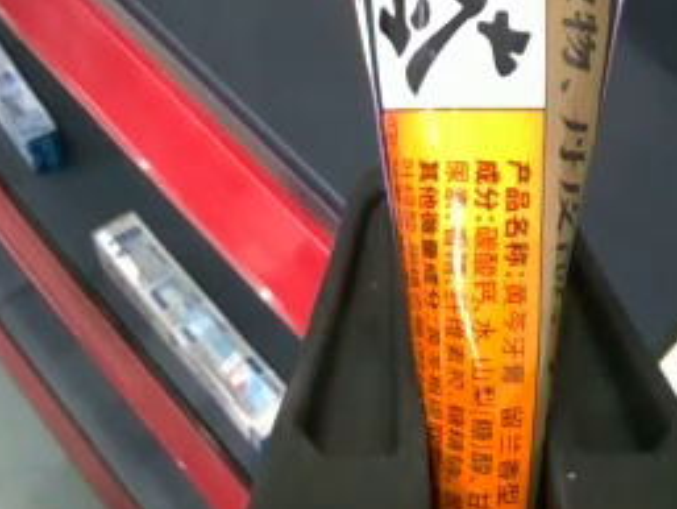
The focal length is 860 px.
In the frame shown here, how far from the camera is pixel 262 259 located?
304mm

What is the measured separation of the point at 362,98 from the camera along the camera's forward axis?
320mm

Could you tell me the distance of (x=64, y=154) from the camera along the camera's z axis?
78.0cm

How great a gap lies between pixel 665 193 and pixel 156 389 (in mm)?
464

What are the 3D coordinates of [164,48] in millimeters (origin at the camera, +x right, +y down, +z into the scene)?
(-62, -75, 316)

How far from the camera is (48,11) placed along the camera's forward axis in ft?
1.177

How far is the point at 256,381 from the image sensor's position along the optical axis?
0.635m

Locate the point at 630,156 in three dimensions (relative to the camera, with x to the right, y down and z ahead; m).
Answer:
(0.112, -0.037, 0.321)

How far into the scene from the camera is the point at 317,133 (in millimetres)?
308

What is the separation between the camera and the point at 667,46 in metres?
0.353

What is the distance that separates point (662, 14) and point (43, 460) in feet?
3.182

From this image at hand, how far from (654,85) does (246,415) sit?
39.2 centimetres

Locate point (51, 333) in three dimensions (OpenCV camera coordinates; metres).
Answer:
(-0.333, 0.092, 1.044)

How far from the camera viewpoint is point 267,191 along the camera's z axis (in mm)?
296

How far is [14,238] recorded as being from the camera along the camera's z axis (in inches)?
30.53

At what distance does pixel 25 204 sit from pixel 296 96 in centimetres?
50.8
